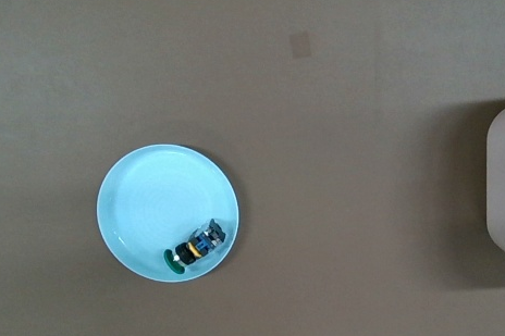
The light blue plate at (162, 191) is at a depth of 558 mm.
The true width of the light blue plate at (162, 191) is 181 mm.
